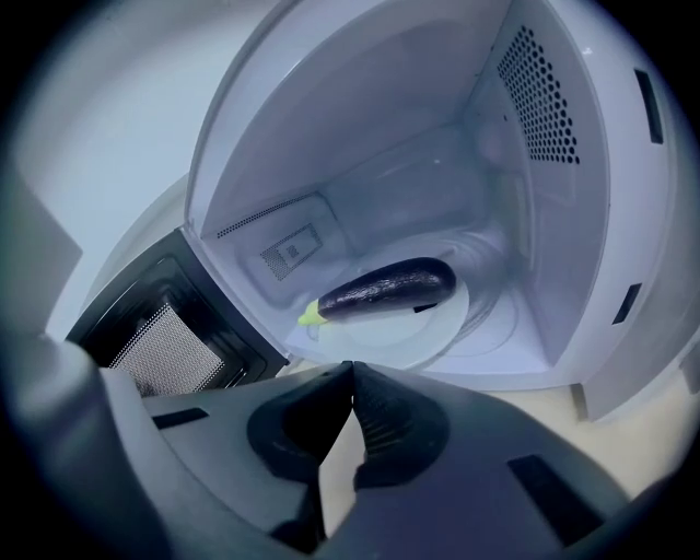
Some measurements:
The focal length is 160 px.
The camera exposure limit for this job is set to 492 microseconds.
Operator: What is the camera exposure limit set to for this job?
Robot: 492 microseconds
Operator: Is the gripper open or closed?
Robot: The gripper is closed, with its fingertips touching.
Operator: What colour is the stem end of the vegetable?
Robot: Yellowish green
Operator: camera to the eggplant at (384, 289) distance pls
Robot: 6.0 inches.
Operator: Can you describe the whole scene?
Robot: A microwave stands with its door open, seen through a wide-angle camera. Inside it, a dark purple eggplant rests on a white plate. The fingers of a gripper are at the bottom of the view, in front of the microwave.
